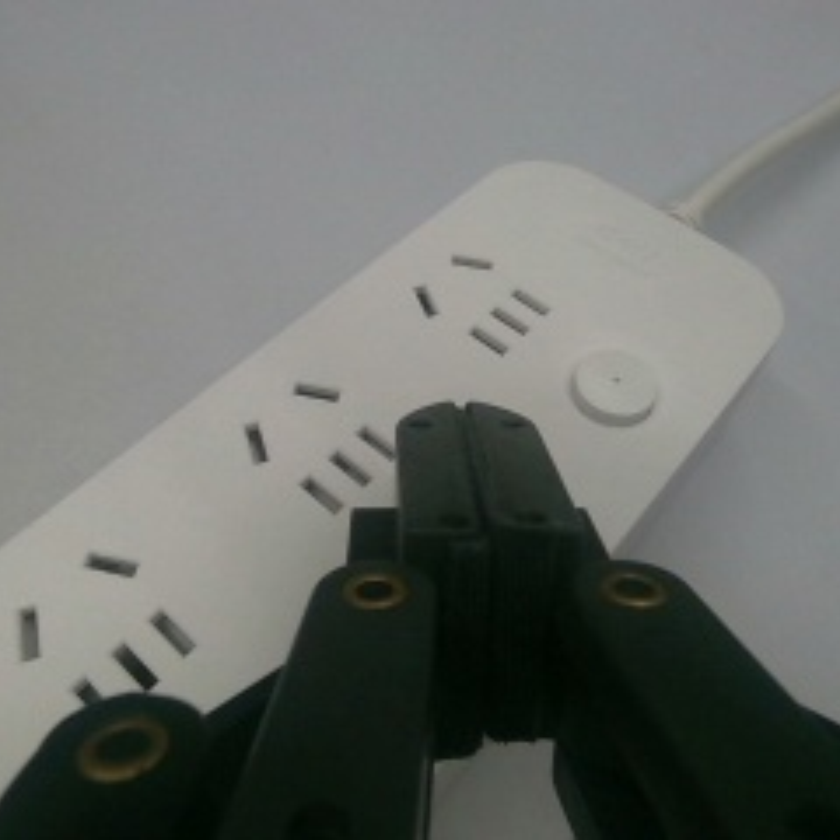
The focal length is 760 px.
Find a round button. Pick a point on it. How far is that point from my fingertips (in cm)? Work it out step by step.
Where the fingertips would meet: pixel (437, 463), depth ≈ 11.2 cm
Round button: pixel (610, 390), depth ≈ 12.9 cm
Ahead = object depth − fingertip depth = 12.9 − 11.2 = 1.7 cm
Right of the fingertips ≈ 3.1 cm
Down from the fingertips ≈ -1.1 cm
Straight-line distance = √(ahead² + right² + down²) = √(1.7² + 3.1² + (-1.1)²) = 3.7 cm
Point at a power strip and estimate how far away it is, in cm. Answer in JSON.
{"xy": [554, 306], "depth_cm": 14.2}
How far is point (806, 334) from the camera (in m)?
0.182
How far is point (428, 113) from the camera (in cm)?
22.7
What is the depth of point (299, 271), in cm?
18.9
